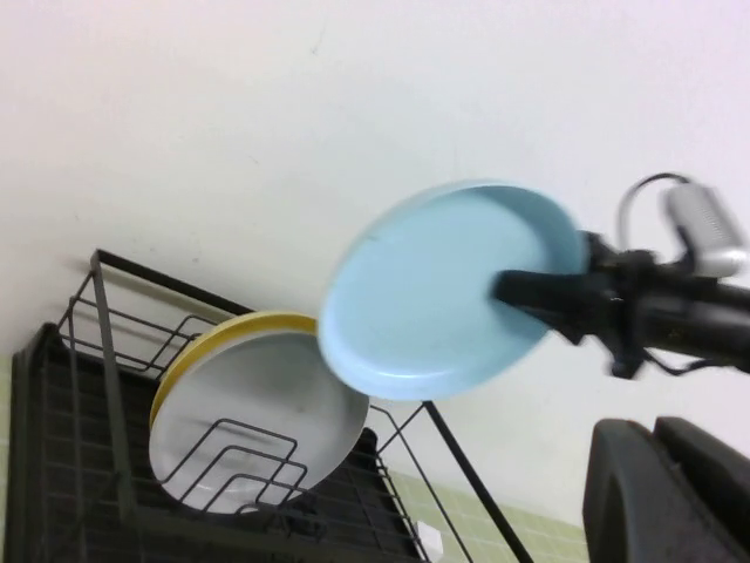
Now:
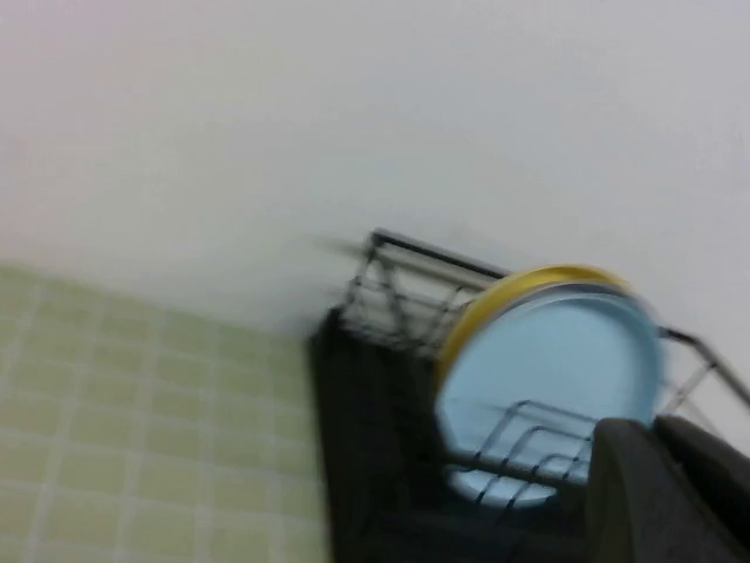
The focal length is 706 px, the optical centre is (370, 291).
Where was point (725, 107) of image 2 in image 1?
[453, 177]
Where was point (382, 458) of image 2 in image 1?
[68, 499]
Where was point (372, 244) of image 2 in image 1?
[96, 262]
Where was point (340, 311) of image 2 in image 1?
[57, 329]
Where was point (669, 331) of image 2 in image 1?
hidden
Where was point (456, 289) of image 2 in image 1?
[185, 317]
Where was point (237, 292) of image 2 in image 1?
out of view
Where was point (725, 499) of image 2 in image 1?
on the gripper
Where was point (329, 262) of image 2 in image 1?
[47, 274]
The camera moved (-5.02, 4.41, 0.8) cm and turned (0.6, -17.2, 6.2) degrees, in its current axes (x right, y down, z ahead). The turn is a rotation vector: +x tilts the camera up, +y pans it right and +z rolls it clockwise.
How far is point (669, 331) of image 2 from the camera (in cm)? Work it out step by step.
In image 1: hidden, so can't triangulate
Estimated depth: about 80.0 cm
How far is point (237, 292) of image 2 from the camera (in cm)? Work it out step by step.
In image 1: out of view, so can't triangulate
Estimated depth: about 73.0 cm
